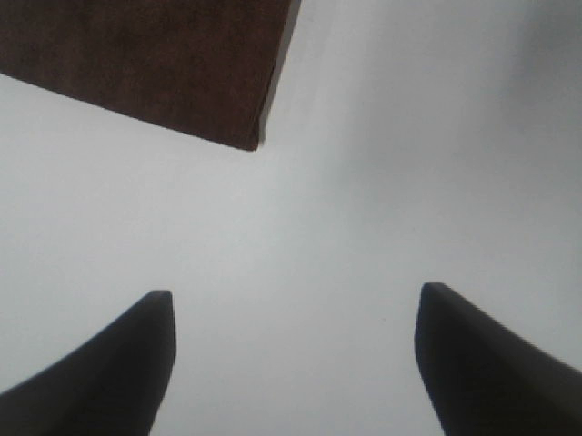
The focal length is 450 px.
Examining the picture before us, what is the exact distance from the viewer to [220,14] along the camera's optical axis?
0.214 metres

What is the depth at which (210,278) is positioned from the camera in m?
0.263

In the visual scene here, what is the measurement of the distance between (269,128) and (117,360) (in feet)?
0.538

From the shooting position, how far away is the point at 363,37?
213mm

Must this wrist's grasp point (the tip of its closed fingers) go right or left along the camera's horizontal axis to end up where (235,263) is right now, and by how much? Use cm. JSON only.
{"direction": "left", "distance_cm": 3.2}

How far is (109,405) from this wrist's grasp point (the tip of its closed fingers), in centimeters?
5.1

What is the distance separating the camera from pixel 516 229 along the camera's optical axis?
8.67 inches

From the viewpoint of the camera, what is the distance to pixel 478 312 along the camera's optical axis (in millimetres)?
100

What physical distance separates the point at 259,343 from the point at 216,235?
2.73 inches

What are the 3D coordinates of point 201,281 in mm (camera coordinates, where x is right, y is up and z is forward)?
(-52, -46, 265)

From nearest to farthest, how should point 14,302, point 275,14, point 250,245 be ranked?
point 275,14, point 250,245, point 14,302

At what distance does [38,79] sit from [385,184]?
0.638 feet

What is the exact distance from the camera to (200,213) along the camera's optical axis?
0.254 metres

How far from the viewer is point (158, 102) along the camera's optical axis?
23.5cm

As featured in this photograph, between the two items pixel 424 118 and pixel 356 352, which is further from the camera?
pixel 356 352

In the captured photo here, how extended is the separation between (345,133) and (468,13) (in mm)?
75

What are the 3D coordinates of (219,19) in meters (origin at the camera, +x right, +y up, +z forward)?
(-0.033, 0.086, 0.214)

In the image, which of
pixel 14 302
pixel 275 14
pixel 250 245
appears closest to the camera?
pixel 275 14

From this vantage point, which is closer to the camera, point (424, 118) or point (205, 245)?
point (424, 118)

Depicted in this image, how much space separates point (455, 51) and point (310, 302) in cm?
14.7

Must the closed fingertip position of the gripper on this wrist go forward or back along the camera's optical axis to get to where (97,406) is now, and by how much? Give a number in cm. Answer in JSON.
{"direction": "back", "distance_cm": 4.4}

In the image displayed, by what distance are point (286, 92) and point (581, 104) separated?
132 millimetres

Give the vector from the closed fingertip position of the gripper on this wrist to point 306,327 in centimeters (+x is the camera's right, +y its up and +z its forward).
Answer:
(0.9, -4.0, 13.8)

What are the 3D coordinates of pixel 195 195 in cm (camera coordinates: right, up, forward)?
(-5.3, 0.4, 25.2)

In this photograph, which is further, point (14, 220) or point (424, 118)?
point (14, 220)

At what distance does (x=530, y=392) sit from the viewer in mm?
71

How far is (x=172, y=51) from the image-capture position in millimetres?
223
